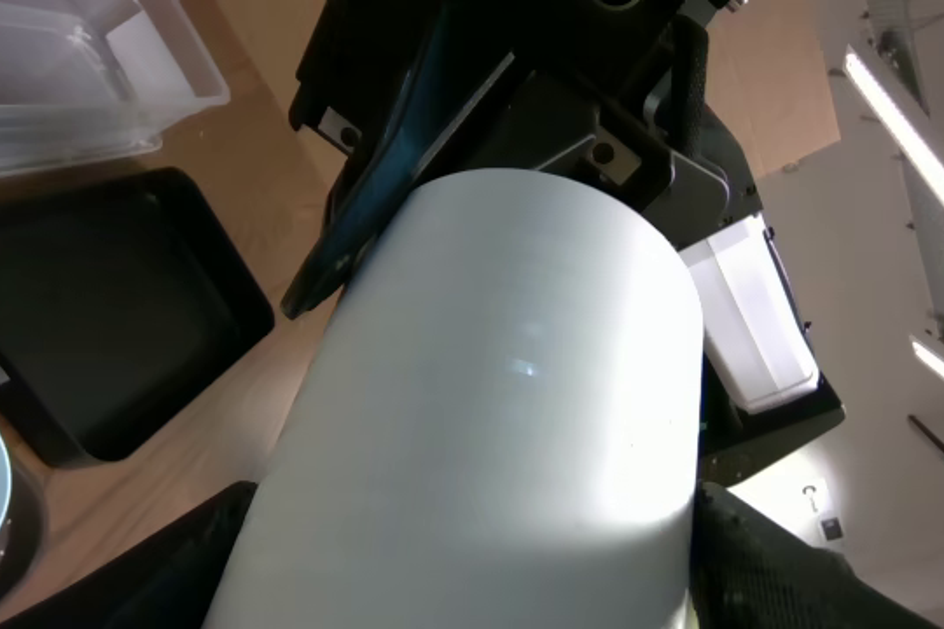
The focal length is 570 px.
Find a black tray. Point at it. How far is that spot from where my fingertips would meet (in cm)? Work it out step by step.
Where the fingertips would meet: pixel (462, 516), depth ≈ 9.5 cm
Black tray: pixel (88, 296), depth ≈ 45.1 cm
Ahead = object depth - fingertip depth = 45.1 - 9.5 = 35.6 cm
Right of the fingertips ≈ -30.3 cm
Down from the fingertips ≈ -4.9 cm
Straight-line distance = √(ahead² + right² + down²) = √(35.6² + (-30.3)² + (-4.9)²) = 47.0 cm
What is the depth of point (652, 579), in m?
0.07
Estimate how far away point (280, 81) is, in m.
0.84
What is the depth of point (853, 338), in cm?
386.5
